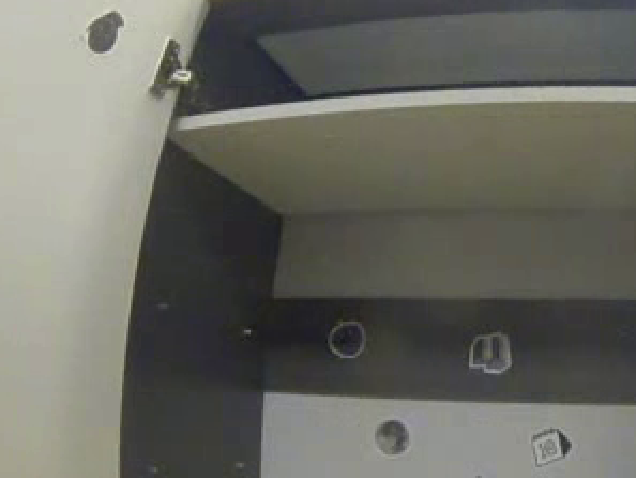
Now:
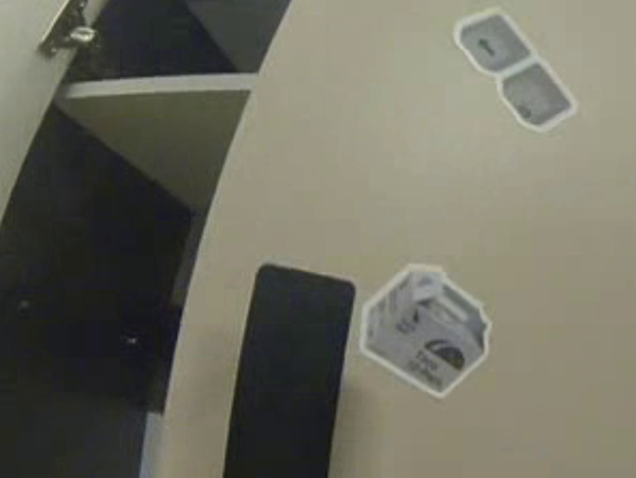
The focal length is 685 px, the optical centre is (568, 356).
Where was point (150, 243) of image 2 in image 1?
[254, 248]
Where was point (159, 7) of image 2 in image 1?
[235, 46]
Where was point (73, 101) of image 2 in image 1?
[182, 133]
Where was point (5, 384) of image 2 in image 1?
[155, 373]
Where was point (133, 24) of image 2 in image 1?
[218, 62]
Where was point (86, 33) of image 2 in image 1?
[184, 74]
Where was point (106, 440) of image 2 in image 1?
[234, 418]
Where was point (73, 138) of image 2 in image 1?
[184, 164]
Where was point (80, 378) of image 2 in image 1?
[213, 364]
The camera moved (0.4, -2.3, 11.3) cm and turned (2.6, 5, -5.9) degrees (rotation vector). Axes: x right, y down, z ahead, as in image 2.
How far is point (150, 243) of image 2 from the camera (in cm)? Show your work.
Same point in image 1: (254, 248)
Lens distortion: too large to triangulate
Depth by eye ≈ 55.0 cm
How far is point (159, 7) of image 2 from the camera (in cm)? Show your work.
Same point in image 1: (235, 46)
Lens distortion: too large to triangulate
Depth by eye ≈ 43.7 cm
